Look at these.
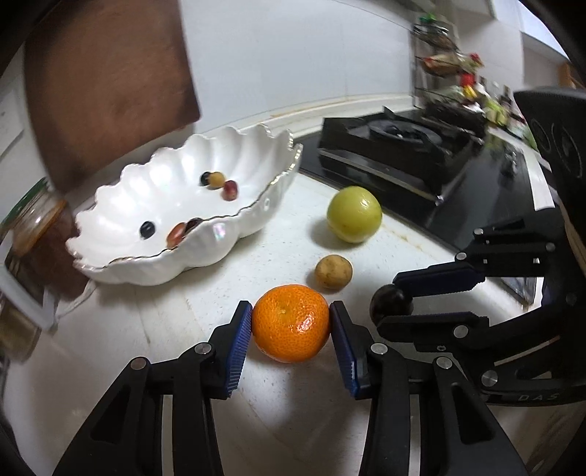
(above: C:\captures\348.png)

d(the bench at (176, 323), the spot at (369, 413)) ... 6.2 in
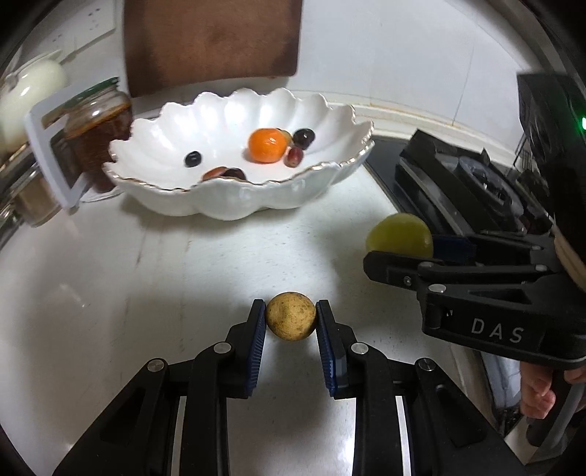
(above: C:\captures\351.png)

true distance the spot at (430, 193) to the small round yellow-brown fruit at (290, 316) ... 9.1 in
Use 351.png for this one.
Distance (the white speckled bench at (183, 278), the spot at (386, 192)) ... 9.0 in
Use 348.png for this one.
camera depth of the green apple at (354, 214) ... 6.8 in
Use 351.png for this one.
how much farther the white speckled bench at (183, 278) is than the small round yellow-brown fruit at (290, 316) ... 2.0 in
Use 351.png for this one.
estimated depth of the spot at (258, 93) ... 12.1 in
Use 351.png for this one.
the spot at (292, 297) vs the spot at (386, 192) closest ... The spot at (292, 297)
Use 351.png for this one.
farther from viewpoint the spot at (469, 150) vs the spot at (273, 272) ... The spot at (469, 150)
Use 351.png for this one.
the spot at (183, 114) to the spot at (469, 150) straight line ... 18.0 in
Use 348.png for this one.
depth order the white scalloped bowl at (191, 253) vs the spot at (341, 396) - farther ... The white scalloped bowl at (191, 253)
